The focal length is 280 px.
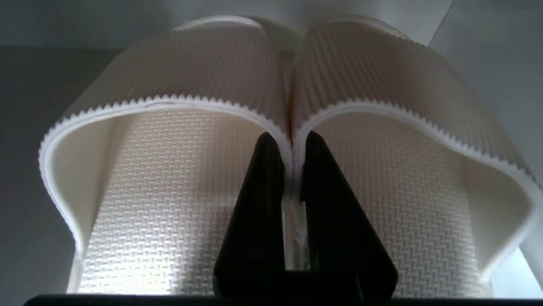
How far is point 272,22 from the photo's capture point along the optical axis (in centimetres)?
23.5

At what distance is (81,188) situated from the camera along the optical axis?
0.13m

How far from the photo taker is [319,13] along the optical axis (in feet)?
0.75

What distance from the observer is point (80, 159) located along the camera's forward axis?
12.6cm

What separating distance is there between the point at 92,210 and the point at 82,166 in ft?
0.07

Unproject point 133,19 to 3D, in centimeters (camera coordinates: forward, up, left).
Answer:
(23.4, 11.2, 11.6)

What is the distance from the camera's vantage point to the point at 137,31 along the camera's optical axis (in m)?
0.24

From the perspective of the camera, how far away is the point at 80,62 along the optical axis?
0.754 feet

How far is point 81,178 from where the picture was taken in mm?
129

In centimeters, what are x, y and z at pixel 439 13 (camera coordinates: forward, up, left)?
(22.3, 11.2, -13.6)

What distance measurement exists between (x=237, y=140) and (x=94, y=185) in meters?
0.07

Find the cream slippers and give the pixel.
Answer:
[170,212]

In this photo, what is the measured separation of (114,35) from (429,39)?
10.87 inches

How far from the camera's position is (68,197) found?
117mm

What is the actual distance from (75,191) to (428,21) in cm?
27.3
